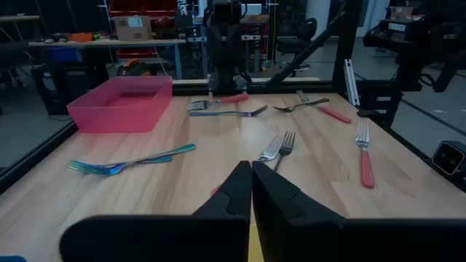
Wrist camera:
Fingers up or down in cam image for the silver fork at (x=368, y=182): down
the silver fork at (x=368, y=182) lateral position vs fingertips (mm): right 204
viewer distance to the silver fork at (x=368, y=182) (mm): 377
